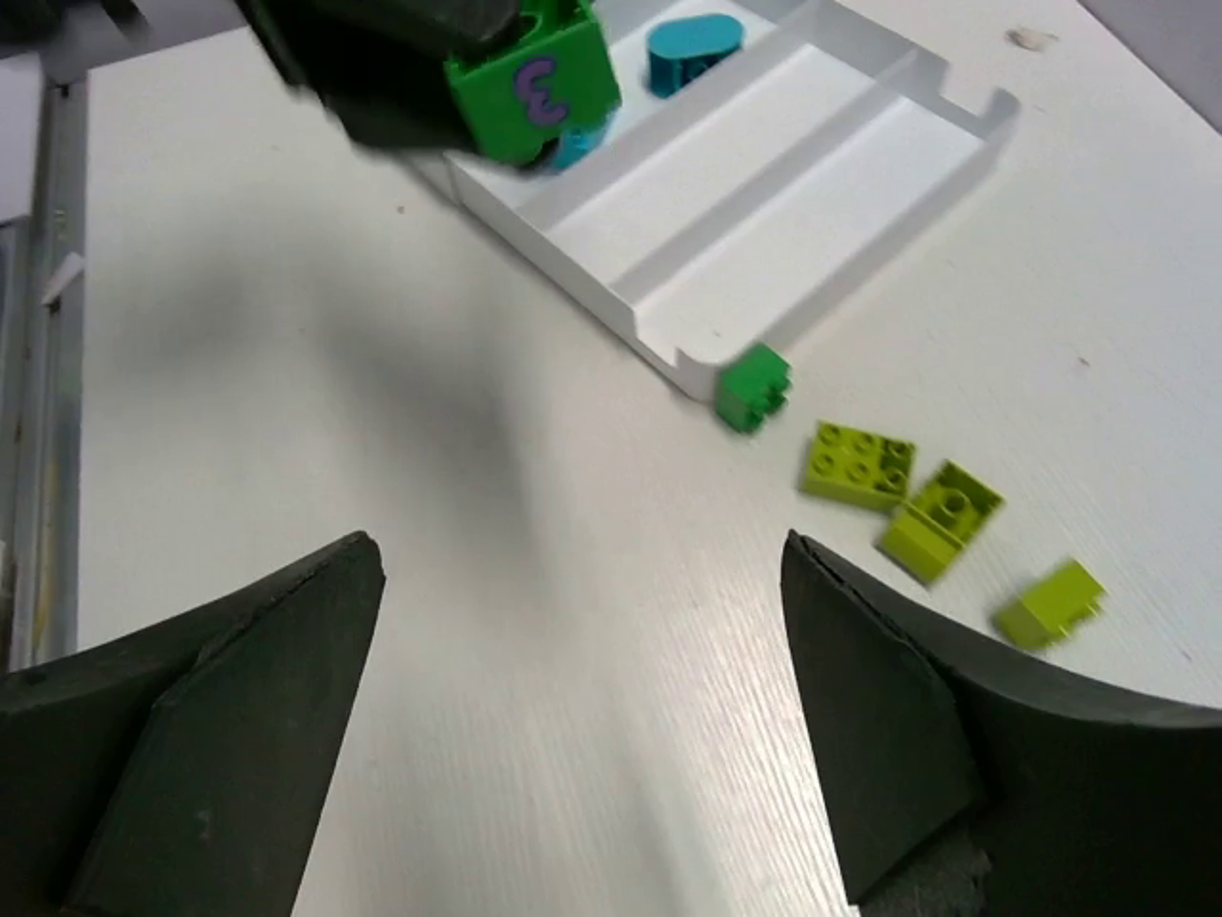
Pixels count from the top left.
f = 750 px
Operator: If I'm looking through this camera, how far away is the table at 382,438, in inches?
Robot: 15.9 in
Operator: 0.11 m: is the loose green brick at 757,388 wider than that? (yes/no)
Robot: no
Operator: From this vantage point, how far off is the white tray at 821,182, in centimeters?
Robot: 45.5 cm
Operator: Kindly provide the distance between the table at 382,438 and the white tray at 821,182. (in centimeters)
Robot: 30.2 cm
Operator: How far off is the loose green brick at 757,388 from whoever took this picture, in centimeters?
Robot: 36.0 cm
